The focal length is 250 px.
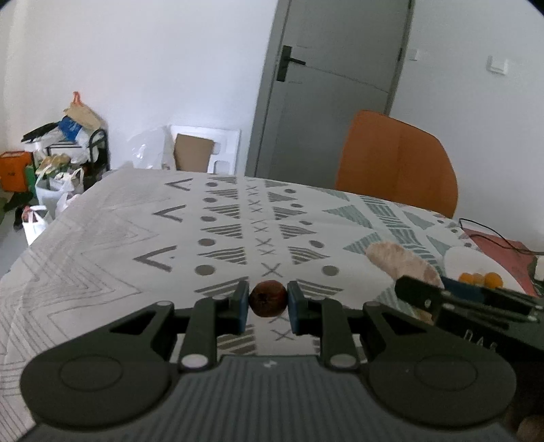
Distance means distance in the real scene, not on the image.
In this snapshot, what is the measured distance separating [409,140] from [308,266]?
68.4 cm

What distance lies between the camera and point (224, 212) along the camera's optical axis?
0.33 metres

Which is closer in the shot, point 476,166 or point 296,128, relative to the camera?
point 476,166

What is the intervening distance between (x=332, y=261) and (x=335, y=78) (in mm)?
1503

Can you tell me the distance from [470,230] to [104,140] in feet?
6.41

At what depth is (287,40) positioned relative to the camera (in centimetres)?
121.2

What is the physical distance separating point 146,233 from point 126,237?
0.02 metres

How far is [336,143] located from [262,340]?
1.64 meters

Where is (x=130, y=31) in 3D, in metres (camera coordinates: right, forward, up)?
(-0.882, 1.054, 1.239)

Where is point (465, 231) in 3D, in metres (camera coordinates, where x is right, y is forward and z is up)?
(0.463, 0.467, -0.009)

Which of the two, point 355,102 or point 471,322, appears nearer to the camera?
point 471,322

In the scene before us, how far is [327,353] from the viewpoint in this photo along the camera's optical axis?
0.208 ft

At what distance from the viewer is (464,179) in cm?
88.8

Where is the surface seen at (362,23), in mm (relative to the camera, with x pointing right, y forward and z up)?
(597, 1143, 1300)

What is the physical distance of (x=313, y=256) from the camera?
0.28 metres

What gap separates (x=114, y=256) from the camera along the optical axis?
221 mm

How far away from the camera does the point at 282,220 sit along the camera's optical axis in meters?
0.33

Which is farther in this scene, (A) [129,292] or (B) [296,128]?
(B) [296,128]

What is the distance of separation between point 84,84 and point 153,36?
1.946 feet

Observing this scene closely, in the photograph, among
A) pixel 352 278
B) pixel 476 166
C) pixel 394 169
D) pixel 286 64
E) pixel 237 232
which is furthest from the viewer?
pixel 286 64

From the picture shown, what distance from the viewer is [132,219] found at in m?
0.28

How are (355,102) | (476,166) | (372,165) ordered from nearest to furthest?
(372,165), (476,166), (355,102)

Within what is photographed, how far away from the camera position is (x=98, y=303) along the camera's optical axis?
0.17m
